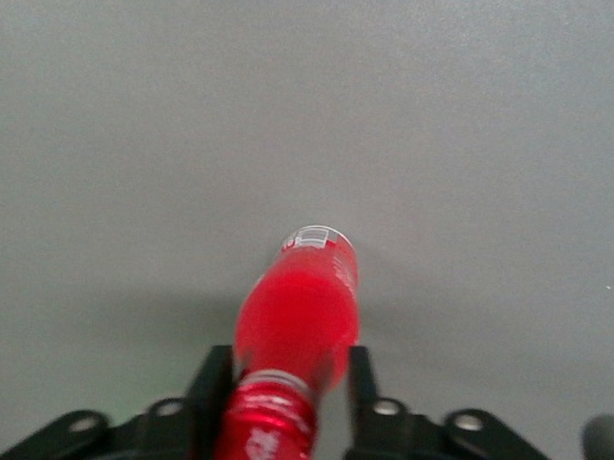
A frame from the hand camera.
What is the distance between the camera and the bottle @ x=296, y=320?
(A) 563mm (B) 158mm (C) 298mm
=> B
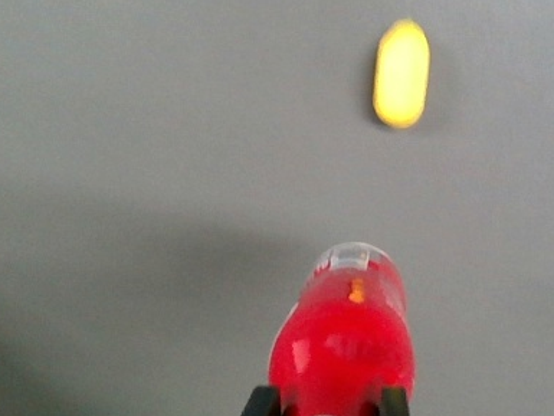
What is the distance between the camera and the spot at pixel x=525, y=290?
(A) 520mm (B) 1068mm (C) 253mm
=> A
